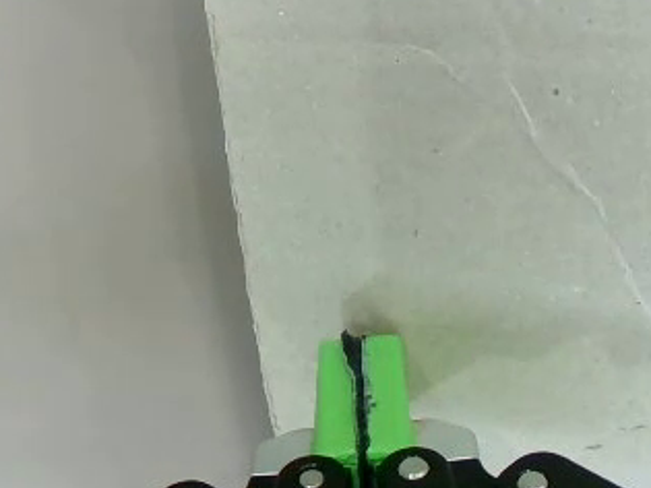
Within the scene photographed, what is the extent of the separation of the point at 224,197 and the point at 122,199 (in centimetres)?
3.1

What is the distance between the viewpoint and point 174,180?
0.213 m

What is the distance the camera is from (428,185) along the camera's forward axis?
144mm

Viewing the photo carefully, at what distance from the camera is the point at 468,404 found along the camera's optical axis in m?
0.166

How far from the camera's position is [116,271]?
9.01 inches

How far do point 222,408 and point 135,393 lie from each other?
31 mm

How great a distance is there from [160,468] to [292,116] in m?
0.179

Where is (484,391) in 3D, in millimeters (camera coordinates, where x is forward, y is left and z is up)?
(164, -36, -34)

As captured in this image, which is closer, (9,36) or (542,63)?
(542,63)

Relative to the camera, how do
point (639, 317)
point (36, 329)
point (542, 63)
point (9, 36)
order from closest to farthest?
point (542, 63), point (639, 317), point (9, 36), point (36, 329)

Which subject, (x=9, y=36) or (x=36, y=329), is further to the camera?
(x=36, y=329)

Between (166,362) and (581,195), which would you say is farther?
(166,362)

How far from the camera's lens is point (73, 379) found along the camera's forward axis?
251 millimetres

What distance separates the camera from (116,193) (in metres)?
0.216

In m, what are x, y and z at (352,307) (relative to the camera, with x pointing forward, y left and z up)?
(0.159, -0.006, -0.013)

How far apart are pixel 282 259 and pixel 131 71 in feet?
0.258

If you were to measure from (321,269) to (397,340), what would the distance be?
0.85 inches

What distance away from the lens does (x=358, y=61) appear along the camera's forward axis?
0.442 ft

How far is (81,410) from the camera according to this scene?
0.848 ft

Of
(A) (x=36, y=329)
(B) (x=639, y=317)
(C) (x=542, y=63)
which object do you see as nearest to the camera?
(C) (x=542, y=63)

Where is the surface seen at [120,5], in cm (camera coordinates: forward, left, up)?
(18.8, 5.5, 6.4)

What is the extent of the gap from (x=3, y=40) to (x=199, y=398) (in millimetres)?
134

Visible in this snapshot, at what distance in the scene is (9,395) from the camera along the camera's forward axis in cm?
25.8
